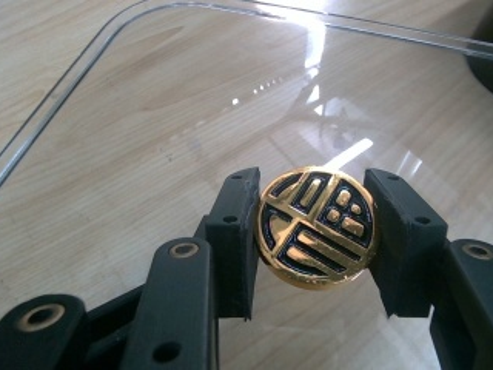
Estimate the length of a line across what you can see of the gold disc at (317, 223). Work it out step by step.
Real span ≈ 3.5 cm
Edges: (317, 167), (317, 289)
Apparent span = 289 - 167 = 122 px
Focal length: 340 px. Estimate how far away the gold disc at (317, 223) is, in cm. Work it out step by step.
Depth = focal length * real span / apparent span = 340 * 3.5 / 122 = 9.8 cm
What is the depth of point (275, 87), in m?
0.206
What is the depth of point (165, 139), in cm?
18.7
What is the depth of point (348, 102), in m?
0.201
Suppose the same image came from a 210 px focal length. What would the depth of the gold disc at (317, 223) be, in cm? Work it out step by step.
Depth = focal length * real span / apparent span = 210 * 3.5 / 122 = 6.0 cm
